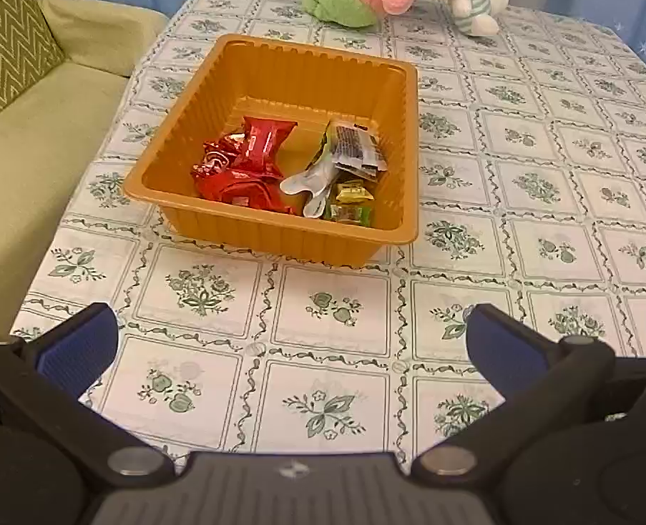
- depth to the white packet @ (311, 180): 17.9 inches.
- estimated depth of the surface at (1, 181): 35.6 inches.
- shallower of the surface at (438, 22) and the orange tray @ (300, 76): The orange tray @ (300, 76).
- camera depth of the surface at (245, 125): 19.5 inches.
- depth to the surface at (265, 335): 14.9 inches.
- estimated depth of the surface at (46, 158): 38.1 inches.
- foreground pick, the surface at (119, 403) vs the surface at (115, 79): The surface at (119, 403).
